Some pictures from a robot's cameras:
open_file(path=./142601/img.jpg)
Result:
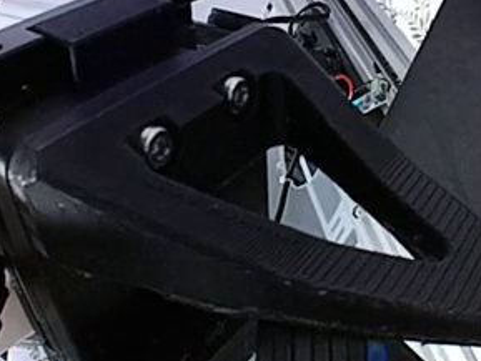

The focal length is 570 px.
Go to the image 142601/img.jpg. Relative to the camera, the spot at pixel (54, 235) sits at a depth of 0.089 m.
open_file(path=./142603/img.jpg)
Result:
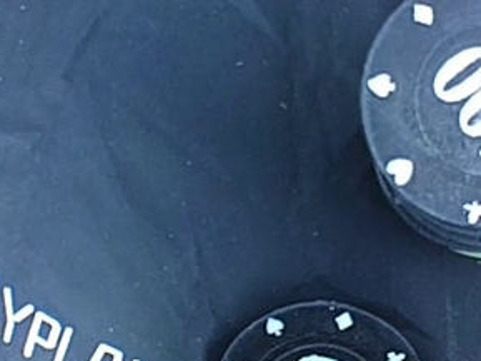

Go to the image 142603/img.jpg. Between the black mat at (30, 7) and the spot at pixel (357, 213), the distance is 0.071 m.
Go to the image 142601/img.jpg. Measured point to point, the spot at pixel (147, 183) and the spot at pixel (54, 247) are 0.021 m apart.
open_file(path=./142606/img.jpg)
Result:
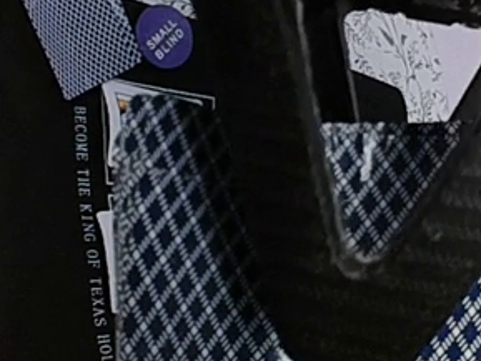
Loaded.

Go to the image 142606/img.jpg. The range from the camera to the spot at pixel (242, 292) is 0.074 m.
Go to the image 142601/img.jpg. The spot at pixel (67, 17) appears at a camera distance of 0.104 m.
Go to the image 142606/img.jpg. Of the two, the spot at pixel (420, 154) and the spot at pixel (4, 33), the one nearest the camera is the spot at pixel (420, 154).
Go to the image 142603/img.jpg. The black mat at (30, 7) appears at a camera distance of 0.099 m.
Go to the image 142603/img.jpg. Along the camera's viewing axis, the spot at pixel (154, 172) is 0.099 m out.
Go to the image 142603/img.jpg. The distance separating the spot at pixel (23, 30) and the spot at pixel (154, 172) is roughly 0.037 m.
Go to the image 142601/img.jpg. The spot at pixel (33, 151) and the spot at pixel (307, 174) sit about 0.449 m from each other.
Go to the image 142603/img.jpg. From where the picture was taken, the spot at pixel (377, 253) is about 0.096 m away.
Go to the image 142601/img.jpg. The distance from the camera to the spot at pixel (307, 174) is 0.524 m.
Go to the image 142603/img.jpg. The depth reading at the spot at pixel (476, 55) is 0.075 m.
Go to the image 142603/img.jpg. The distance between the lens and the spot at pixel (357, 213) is 0.095 m.
